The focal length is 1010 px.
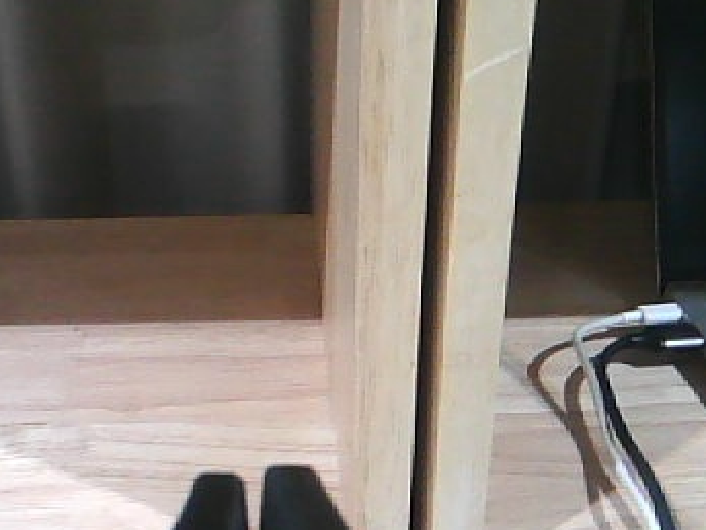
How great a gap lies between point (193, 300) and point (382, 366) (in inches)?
8.92

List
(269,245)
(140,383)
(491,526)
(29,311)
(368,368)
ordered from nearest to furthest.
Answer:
(368,368) < (491,526) < (140,383) < (29,311) < (269,245)

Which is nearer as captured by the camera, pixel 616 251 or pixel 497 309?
pixel 497 309

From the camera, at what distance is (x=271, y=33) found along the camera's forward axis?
0.623 meters

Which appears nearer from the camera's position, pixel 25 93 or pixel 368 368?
pixel 368 368

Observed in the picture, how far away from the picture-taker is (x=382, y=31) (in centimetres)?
24.7

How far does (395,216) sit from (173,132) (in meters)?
0.401

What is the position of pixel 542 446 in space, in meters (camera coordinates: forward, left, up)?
(0.403, -0.073, -0.071)

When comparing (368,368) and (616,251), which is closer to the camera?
(368,368)

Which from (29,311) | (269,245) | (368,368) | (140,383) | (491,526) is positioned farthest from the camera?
(269,245)

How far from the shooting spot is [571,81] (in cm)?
63.7

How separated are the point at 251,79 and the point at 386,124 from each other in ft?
1.282

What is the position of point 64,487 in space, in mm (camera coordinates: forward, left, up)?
(364, 106, -82)

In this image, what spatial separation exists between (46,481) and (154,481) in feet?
0.133

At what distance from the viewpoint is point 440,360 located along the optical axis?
11.56 inches

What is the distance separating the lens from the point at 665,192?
496mm

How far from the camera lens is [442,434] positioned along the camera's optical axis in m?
0.305

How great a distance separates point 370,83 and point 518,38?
0.122ft

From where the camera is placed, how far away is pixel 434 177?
0.912ft

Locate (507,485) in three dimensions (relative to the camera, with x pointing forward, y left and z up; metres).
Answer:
(0.381, -0.057, -0.081)

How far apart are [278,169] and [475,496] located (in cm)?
37.3

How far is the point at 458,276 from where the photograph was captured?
28.2 cm

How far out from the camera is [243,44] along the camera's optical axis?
62.4cm
